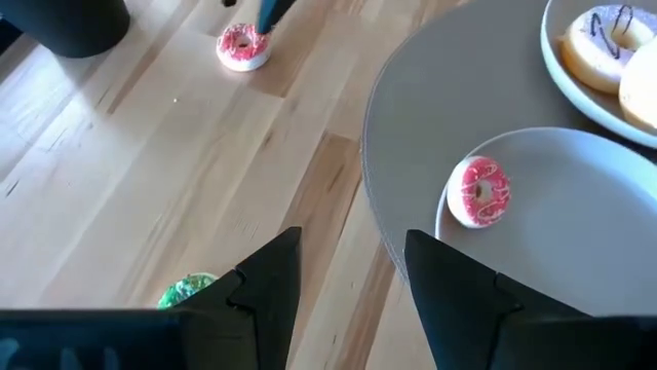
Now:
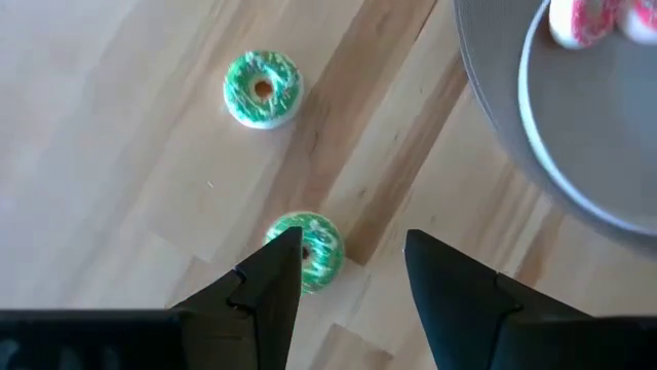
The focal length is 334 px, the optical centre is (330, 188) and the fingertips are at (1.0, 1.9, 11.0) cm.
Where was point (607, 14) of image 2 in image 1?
[498, 197]
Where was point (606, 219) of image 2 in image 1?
out of view
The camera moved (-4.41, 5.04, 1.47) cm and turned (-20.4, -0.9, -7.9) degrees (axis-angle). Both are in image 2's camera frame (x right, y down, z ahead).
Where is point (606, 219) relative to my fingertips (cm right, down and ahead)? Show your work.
In image 1: out of view, so can't triangulate
Depth by eye ~ 22.2 cm
Right of the camera ~ 18.6 cm
Down from the camera ~ 2.1 cm
From the fingertips = (right, down, depth) - fingertips = (18.6, 2.1, 22.2) - (1.0, 1.9, 11.0) = (17.6, 0.2, 11.2) cm
Would the fingertips close on that exact spot? no
